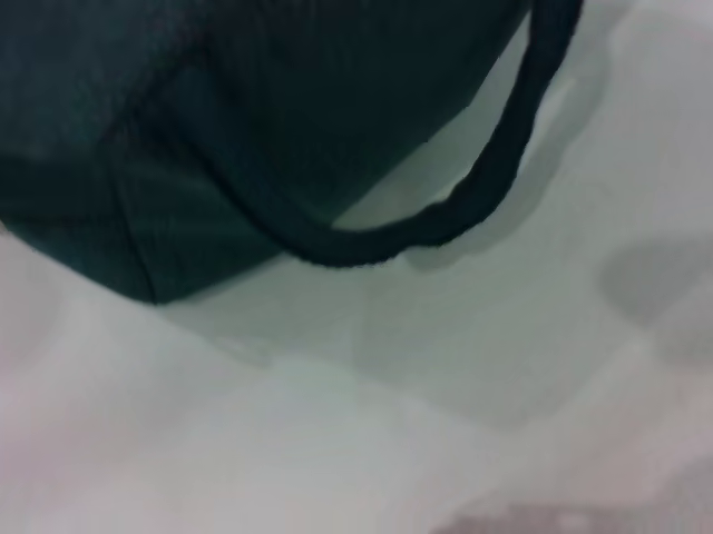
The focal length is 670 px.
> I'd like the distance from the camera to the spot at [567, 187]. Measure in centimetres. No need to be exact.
Seen from the camera, the spot at [567, 187] lies at a depth of 28 centimetres.
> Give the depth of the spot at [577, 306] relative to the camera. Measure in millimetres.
In camera coordinates, the spot at [577, 306] has a depth of 269 millimetres.
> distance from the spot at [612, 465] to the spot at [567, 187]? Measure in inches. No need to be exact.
Straight-line distance, the spot at [612, 465] to the spot at [567, 187]: 4 inches.
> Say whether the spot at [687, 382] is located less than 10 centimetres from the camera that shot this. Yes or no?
No.
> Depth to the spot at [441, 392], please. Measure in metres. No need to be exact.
The spot at [441, 392] has a depth from the camera of 0.27 metres.
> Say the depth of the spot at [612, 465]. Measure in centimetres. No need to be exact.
The spot at [612, 465] sits 25 centimetres from the camera.
